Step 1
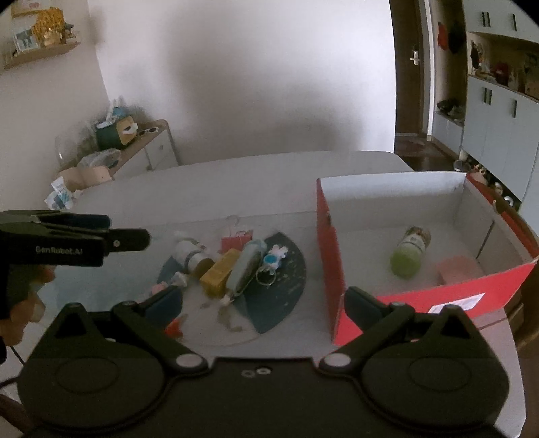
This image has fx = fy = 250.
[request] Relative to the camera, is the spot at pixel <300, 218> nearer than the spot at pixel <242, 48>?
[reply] yep
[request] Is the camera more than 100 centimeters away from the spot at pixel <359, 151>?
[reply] nope
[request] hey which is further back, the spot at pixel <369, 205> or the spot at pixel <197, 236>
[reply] spot at pixel <197, 236>
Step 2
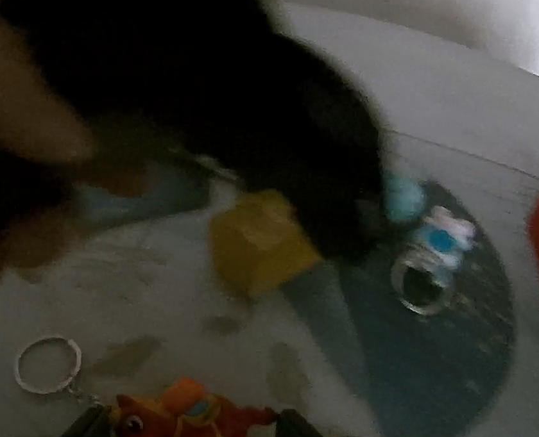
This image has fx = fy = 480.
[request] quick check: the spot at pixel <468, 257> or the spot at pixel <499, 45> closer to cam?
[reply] spot at pixel <468, 257>
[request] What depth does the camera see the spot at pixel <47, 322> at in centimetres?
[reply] 21.9
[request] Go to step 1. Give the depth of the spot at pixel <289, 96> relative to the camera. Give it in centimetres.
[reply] 110.5
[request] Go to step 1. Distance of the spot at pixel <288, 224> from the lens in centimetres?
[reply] 43.7
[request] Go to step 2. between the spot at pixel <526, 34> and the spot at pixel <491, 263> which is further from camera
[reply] spot at pixel <526, 34>
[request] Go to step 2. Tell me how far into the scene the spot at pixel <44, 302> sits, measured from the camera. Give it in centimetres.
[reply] 22.8
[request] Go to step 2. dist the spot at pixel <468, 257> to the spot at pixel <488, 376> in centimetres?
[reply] 8.4
